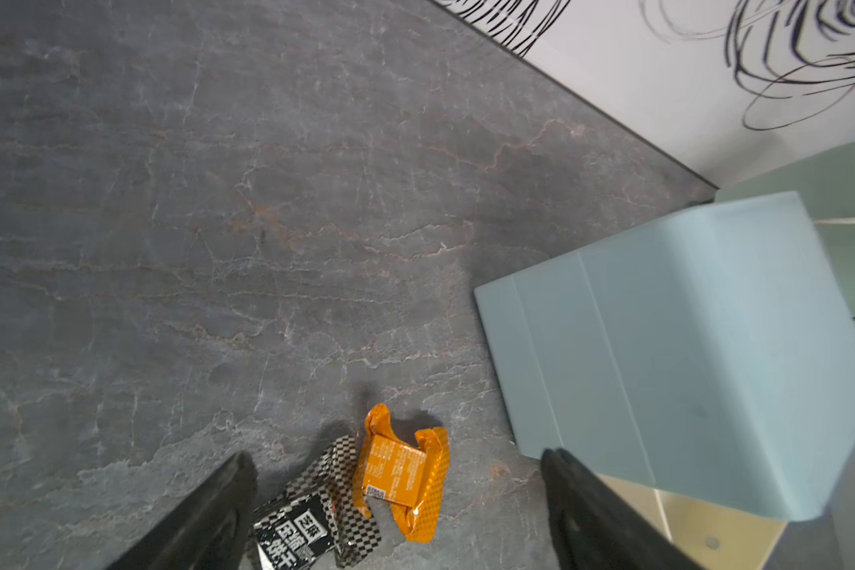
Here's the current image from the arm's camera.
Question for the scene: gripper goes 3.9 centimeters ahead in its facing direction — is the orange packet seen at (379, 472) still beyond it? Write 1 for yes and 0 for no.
1
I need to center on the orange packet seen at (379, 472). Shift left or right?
The orange packet seen at (379, 472)? left.
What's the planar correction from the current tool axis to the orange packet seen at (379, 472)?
It's 1.2 centimeters left and 10.8 centimeters down.
